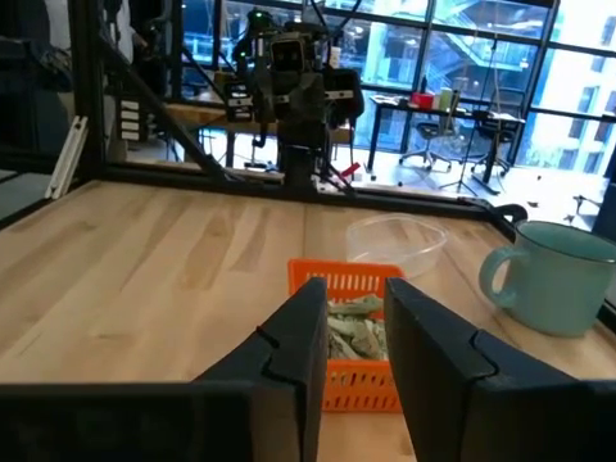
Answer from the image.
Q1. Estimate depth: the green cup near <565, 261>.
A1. About 41 centimeters

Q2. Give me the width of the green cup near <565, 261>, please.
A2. About 11 centimeters

